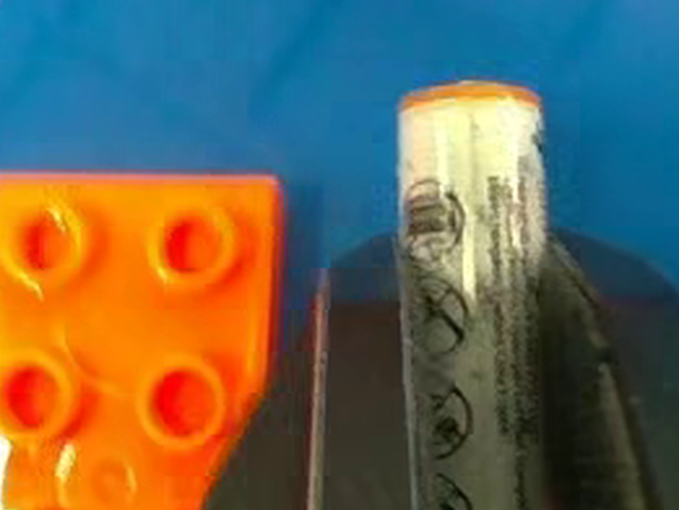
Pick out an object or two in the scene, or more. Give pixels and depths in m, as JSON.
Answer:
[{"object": "battery", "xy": [469, 339], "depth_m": 0.093}]

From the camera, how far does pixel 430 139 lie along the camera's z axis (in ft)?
0.32

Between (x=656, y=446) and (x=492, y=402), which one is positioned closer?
(x=656, y=446)

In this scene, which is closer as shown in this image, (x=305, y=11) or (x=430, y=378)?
(x=430, y=378)

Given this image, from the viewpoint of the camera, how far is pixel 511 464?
92mm

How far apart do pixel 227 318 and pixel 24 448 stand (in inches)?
0.96

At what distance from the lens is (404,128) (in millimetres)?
100

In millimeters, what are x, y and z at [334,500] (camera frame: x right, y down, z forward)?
(0, 15, 64)

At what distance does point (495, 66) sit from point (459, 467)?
5.5 centimetres

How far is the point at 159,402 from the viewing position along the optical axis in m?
0.10

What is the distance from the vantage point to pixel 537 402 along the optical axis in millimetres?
93

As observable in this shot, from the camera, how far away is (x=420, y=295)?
0.306 ft

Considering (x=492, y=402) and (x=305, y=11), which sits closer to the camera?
(x=492, y=402)

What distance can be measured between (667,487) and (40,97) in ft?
0.31

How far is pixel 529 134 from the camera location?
100mm

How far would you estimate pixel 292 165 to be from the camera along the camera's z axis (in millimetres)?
125

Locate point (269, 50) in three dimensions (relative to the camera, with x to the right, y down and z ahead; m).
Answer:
(-0.009, -0.026, 0.129)

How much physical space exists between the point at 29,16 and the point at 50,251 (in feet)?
0.13
